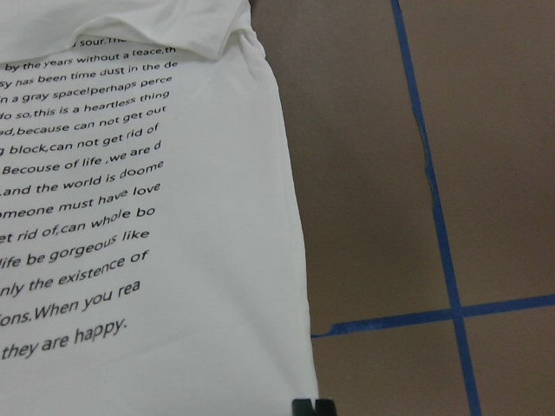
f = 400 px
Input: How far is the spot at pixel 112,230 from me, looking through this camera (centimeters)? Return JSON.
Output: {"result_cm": 34.5}
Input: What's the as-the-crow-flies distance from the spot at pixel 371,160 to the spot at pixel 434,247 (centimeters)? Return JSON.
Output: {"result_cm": 10.4}
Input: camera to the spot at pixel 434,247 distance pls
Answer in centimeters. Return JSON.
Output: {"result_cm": 38.8}
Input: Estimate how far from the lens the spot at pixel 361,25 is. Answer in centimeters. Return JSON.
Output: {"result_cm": 43.7}
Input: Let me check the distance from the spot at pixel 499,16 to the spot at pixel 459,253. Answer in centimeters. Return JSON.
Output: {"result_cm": 27.4}
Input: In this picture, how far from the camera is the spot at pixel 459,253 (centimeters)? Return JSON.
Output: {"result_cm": 38.8}
